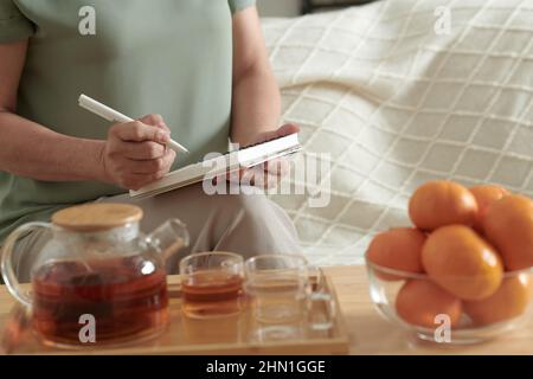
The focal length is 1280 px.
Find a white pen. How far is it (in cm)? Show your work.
Pixel: (117, 117)
Endpoints: (78, 98), (187, 152)
Apparent size = sqrt((187 - 78)^2 + (152 - 98)^2) = 122 px
Real size: about 13.6 cm
Depth = focal length * real size / apparent size = 1280 * 13.6 / 122 = 142.7 cm
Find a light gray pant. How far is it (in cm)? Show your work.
Pixel: (203, 224)
Endpoints: (20, 241), (290, 222)
Apparent size = sqrt((290 - 20)^2 + (241 - 222)^2) = 271 px
Real size: about 32.0 cm
Depth = focal length * real size / apparent size = 1280 * 32.0 / 271 = 151.1 cm
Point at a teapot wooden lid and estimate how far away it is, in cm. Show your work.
Pixel: (97, 217)
Endpoints: (52, 220), (141, 213)
Apparent size = sqrt((141 - 52)^2 + (220 - 213)^2) = 89 px
Real size: about 8.3 cm
Depth = focal length * real size / apparent size = 1280 * 8.3 / 89 = 119.4 cm
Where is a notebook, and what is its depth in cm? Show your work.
Pixel: (222, 165)
Endpoints: (129, 194), (299, 141)
Apparent size = sqrt((299 - 129)^2 + (194 - 141)^2) = 178 px
Real size: about 19.1 cm
Depth = focal length * real size / apparent size = 1280 * 19.1 / 178 = 137.3 cm
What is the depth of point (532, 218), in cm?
118.2
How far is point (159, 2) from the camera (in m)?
1.607
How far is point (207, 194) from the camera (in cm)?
153.4
